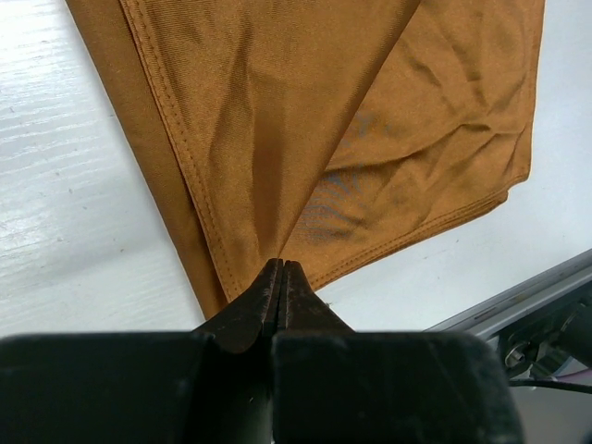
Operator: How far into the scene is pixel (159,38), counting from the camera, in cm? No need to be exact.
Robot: 14 cm
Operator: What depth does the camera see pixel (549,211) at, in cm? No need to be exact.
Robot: 31 cm
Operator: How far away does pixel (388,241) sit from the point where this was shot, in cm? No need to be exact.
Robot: 24 cm
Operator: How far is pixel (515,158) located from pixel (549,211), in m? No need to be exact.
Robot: 0.08 m
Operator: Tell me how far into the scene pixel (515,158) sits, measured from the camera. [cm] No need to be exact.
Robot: 26 cm
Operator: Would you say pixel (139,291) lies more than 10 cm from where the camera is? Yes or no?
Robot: yes
